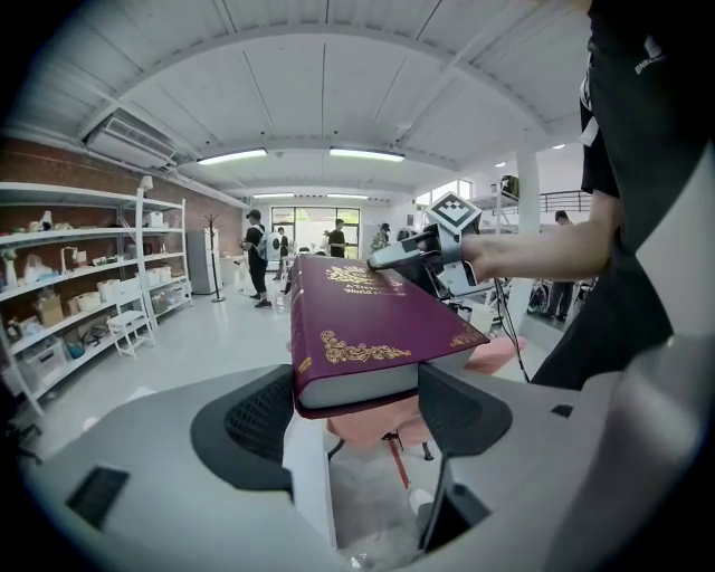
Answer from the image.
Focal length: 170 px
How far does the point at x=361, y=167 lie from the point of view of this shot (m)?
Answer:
3.79 metres
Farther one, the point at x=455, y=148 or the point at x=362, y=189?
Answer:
the point at x=362, y=189
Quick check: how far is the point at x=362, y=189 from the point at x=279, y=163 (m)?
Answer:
2.49 metres
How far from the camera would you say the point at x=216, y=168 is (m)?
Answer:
2.90 metres
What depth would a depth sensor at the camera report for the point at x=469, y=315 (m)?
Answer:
2.25 metres
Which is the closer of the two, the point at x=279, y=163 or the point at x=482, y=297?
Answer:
the point at x=482, y=297
